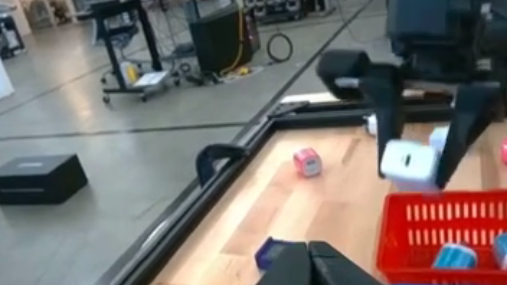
Determine whether the small white block at (409, 157) is narrower than 8 centimeters. Format: JSON
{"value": true}
What depth would a depth sensor at the camera report for the black block at (38, 180)? Answer in cm. Format: JSON
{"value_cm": 272.9}
The small white block at (409, 157) — depth? Answer in cm. Format: JSON
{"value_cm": 35.6}
